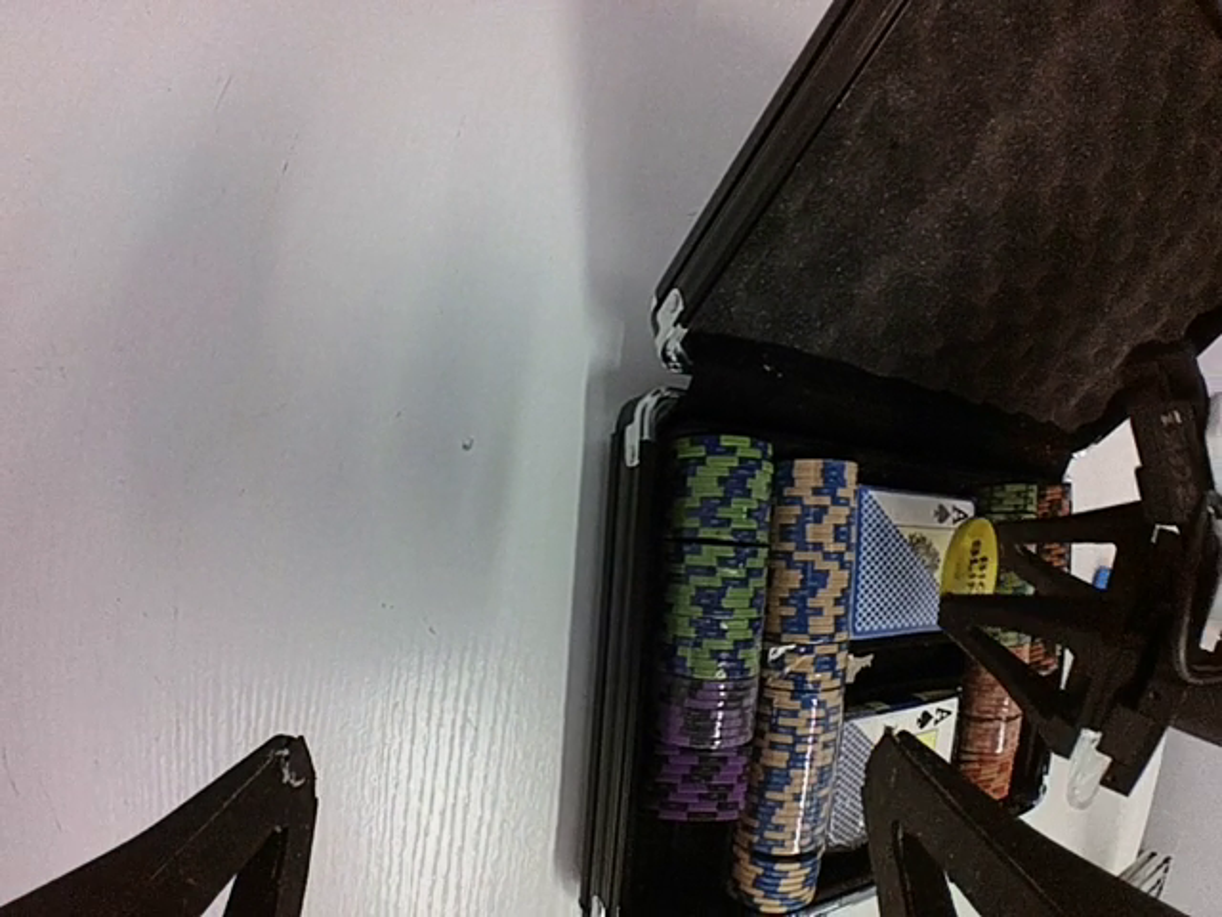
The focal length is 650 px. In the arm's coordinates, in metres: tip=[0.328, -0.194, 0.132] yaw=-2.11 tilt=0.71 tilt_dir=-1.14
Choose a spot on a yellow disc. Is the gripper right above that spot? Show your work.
Yellow disc: at (969, 572)
Spot straight below the gripper: (427, 647)
Error right in the picture ≈ 0.201 m
Error up in the picture ≈ 0.019 m
Picture right, in the arm's axes = (cos(yaw), sin(yaw)) = (cos(-2.11), sin(-2.11)) = (-0.513, -0.858)
Picture up, in the arm's axes = (-sin(yaw), cos(yaw)) = (0.858, -0.513)
Move = error right · picture right + error up · picture up = 0.201 · (-0.513, -0.858) + 0.019 · (0.858, -0.513) = (-0.087, -0.182) m
Target = tip + move = (0.328, -0.194) + (-0.087, -0.182) = (0.241, -0.376) m
Length of the move = √((-0.087)² + (-0.182)²) = 0.202 m
Lined up (within 0.02 m)? 0.202 ≥ 0.02, so no
